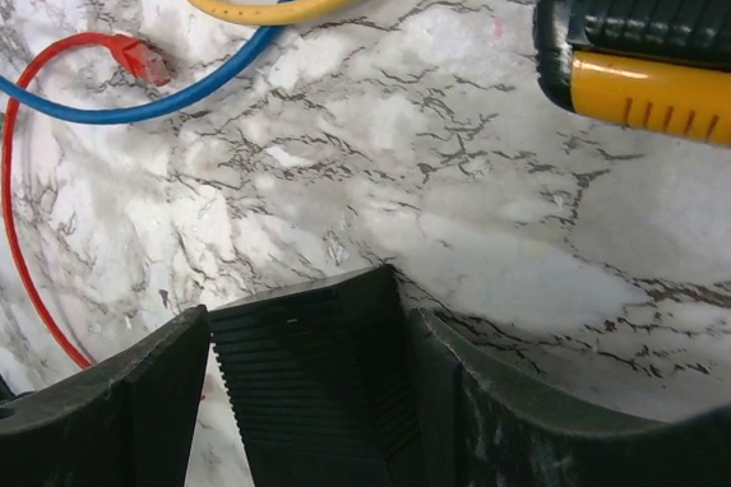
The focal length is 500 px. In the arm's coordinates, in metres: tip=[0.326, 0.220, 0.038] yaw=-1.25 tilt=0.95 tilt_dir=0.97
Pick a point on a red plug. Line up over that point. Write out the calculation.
Red plug: at (132, 52)
Where the gripper would land: (307, 320)
Error right in the image ≈ -0.097 m
Error up in the image ≈ 0.092 m
Image right, in the arm's axes = (cos(yaw), sin(yaw)) = (cos(-1.25), sin(-1.25)) = (0.315, -0.949)
Image up, in the arm's axes = (-sin(yaw), cos(yaw)) = (0.949, 0.315)
Move = error right × image right + error up × image up = -0.097 × (0.315, -0.949) + 0.092 × (0.949, 0.315) = (0.057, 0.121) m
Target = tip + move = (0.326, 0.220) + (0.057, 0.121) = (0.383, 0.341) m
Length of the move = √(0.057² + 0.121²) = 0.134 m
Already lined up (within 0.02 m)? 0.134 ≥ 0.02, so no
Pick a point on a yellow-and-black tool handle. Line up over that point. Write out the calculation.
Yellow-and-black tool handle: at (633, 24)
Where the gripper would land: (307, 320)
Error right in the image ≈ 0.080 m
Error up in the image ≈ 0.068 m
Image right, in the arm's axes = (cos(yaw), sin(yaw)) = (cos(-1.25), sin(-1.25)) = (0.315, -0.949)
Image up, in the arm's axes = (-sin(yaw), cos(yaw)) = (0.949, 0.315)
Move = error right × image right + error up × image up = 0.080 × (0.315, -0.949) + 0.068 × (0.949, 0.315) = (0.090, -0.054) m
Target = tip + move = (0.326, 0.220) + (0.090, -0.054) = (0.416, 0.166) m
Length of the move = √(0.090² + (-0.054)²) = 0.105 m
Already lined up (within 0.02 m)? 0.105 ≥ 0.02, so no
